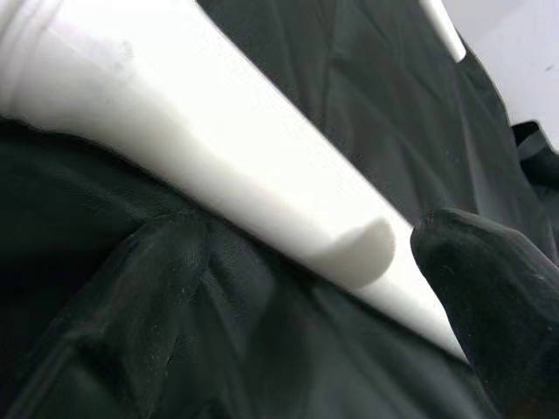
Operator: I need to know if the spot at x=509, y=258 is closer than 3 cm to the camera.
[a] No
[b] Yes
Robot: [a]
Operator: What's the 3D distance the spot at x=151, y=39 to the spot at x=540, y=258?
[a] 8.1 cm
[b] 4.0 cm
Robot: [a]
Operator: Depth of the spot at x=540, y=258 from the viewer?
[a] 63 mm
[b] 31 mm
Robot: [a]
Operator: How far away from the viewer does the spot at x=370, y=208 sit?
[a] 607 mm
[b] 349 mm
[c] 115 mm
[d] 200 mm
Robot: [c]
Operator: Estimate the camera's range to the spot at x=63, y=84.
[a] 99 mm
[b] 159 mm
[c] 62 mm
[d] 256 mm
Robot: [c]
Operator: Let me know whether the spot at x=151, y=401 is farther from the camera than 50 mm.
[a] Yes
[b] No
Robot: [a]
